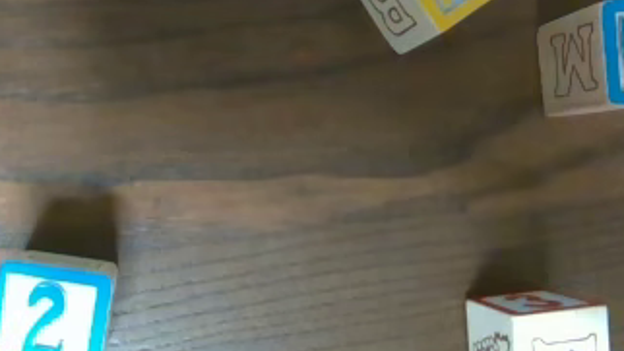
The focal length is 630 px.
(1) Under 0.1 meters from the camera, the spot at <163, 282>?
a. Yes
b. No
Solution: b.
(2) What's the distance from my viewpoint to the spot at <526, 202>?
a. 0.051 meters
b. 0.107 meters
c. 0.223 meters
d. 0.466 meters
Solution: c.
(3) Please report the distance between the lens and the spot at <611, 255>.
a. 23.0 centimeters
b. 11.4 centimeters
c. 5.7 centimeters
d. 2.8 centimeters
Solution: a.
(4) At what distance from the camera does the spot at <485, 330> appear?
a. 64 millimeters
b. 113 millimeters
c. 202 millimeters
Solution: c.
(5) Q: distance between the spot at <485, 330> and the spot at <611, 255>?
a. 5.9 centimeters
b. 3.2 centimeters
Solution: a.
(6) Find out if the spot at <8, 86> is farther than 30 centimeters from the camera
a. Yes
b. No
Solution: b.
